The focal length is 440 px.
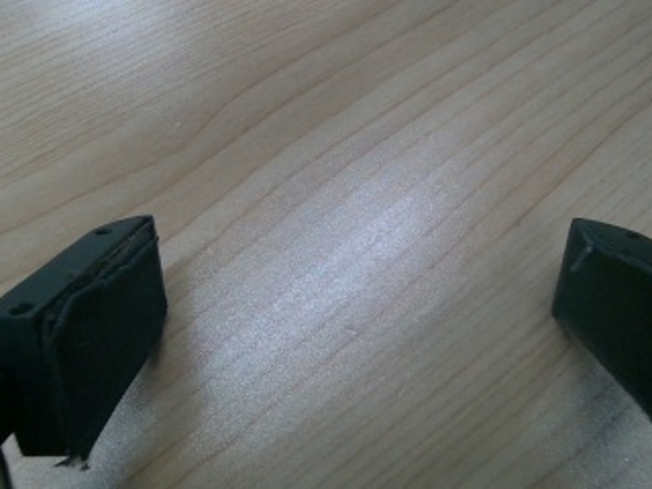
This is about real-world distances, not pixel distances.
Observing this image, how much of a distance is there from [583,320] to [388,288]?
0.041m

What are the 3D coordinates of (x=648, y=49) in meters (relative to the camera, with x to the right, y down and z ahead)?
(0.101, -0.061, 0.135)

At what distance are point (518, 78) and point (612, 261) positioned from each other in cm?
8.0

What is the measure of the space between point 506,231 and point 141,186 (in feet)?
0.305

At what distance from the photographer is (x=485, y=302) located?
0.102 m

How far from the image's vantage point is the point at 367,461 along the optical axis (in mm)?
89

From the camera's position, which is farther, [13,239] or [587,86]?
[587,86]

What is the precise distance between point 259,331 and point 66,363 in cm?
4.3

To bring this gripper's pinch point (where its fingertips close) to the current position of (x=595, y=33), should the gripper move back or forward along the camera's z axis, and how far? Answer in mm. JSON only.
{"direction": "forward", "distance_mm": 26}

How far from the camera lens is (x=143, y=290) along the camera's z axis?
83 millimetres

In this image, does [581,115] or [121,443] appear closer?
[121,443]

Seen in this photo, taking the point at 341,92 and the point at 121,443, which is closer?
the point at 121,443

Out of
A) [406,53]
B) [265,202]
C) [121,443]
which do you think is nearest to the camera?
[121,443]

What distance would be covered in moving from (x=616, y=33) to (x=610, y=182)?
0.057 m

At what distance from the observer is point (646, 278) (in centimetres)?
6.3

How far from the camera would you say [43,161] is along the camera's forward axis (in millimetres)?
116

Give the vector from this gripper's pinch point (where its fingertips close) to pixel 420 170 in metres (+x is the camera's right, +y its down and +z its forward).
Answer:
(0.014, -0.022, 0.005)

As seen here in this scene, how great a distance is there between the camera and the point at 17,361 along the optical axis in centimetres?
5.9

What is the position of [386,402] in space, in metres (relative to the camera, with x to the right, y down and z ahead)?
(0.013, 0.034, 0.094)

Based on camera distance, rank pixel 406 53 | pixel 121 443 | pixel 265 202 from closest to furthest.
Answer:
pixel 121 443, pixel 265 202, pixel 406 53

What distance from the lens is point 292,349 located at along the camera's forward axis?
0.098 meters

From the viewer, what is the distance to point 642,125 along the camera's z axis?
0.123 meters

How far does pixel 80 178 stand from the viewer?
114 mm

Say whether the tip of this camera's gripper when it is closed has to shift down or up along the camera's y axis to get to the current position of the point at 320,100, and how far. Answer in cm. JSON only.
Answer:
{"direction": "up", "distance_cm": 4.3}

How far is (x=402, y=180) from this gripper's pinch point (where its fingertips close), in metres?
0.021

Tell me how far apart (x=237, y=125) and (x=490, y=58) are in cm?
7.9

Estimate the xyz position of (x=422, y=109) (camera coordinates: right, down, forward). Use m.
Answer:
(0.027, -0.038, 0.125)
